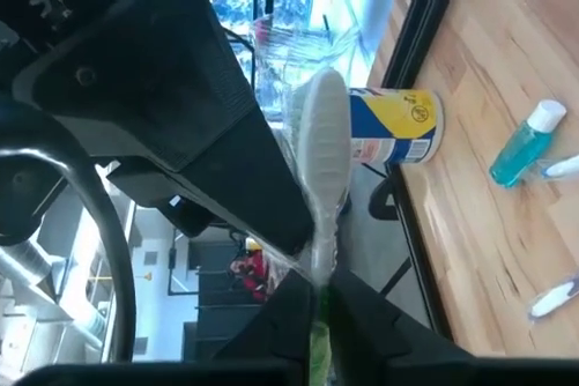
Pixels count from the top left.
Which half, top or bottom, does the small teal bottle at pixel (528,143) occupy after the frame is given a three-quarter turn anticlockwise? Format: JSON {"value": "bottom"}
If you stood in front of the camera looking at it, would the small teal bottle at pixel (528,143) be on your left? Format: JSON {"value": "yes"}
